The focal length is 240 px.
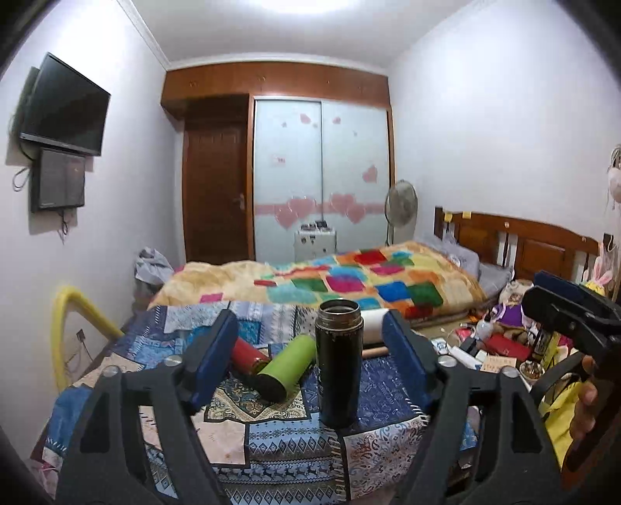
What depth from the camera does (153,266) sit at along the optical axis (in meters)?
1.640

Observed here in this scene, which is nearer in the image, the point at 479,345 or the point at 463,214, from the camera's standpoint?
the point at 479,345

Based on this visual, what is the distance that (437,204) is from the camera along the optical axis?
180.9 cm

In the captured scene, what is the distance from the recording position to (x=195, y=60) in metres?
1.744

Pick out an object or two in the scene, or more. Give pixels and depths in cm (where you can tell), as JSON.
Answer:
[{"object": "patchwork cloth", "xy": [272, 439], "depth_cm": 26.8}, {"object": "red cup", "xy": [248, 356], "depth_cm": 42.3}, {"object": "colourful blanket", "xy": [349, 280], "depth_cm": 109.3}, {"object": "black flask cup", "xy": [339, 361], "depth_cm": 28.0}, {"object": "green cup", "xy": [285, 367], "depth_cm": 38.8}, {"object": "yellow padded rail", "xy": [65, 300]}]

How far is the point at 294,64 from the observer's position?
78.67 inches

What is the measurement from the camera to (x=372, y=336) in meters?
0.519

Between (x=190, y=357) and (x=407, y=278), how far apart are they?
3.748ft

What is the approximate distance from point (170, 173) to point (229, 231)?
1.072m

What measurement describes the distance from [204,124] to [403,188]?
2494 millimetres

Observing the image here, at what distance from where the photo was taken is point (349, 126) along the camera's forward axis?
7.483 feet

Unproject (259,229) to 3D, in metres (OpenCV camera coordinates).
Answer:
(-0.510, -0.208, 2.353)

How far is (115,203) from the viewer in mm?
1301

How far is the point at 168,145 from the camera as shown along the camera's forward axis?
7.463 ft

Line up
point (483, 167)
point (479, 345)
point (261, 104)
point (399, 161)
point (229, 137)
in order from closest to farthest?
point (479, 345) → point (483, 167) → point (261, 104) → point (399, 161) → point (229, 137)

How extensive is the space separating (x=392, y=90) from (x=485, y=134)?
1494mm

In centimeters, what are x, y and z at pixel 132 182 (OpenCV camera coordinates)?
(-150.7, -57.4, 154.9)

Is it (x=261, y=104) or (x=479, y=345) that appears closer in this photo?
(x=479, y=345)
